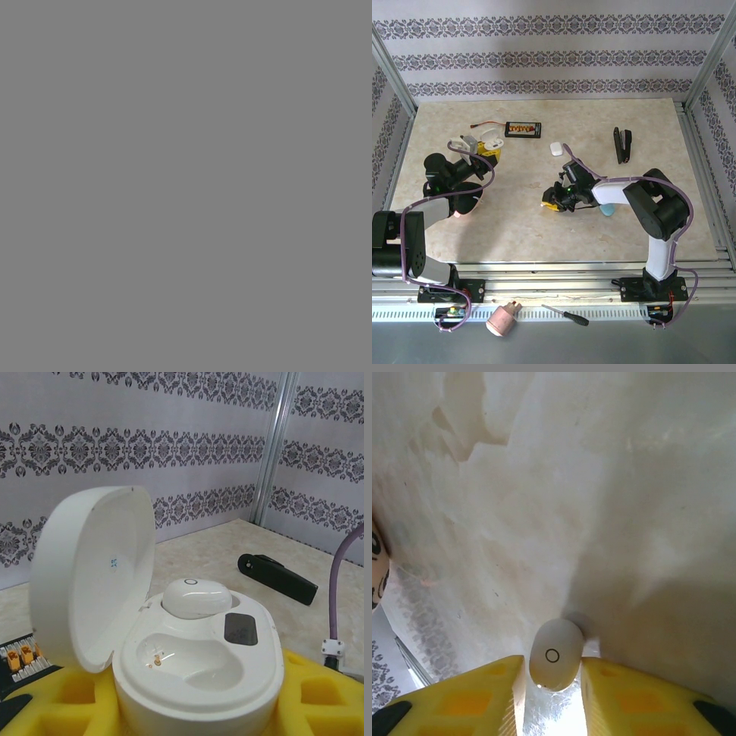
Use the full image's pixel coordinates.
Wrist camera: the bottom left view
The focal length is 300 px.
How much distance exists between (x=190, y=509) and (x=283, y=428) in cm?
37.0

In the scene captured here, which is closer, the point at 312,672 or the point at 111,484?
the point at 312,672

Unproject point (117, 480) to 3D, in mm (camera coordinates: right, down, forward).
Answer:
(-116, -133, 542)

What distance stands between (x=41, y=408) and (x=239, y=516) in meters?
0.61

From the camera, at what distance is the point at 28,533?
0.47 metres

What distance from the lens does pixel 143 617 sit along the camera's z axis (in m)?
0.08

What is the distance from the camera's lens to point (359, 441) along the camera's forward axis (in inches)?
27.57

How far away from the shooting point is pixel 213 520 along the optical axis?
80.6 centimetres

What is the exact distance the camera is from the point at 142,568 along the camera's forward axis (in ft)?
0.33

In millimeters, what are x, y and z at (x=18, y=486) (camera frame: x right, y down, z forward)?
(-231, -96, 429)

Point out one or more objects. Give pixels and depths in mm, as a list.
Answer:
- white charging case (186, 698): 54 mm

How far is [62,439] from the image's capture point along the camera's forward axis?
449 mm

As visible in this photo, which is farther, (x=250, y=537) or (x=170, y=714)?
(x=250, y=537)

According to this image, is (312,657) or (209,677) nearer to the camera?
(209,677)

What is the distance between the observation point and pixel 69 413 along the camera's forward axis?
1.449 feet

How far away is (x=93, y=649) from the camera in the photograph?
65 mm

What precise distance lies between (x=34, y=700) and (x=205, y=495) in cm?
71.0

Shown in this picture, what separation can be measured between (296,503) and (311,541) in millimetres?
119
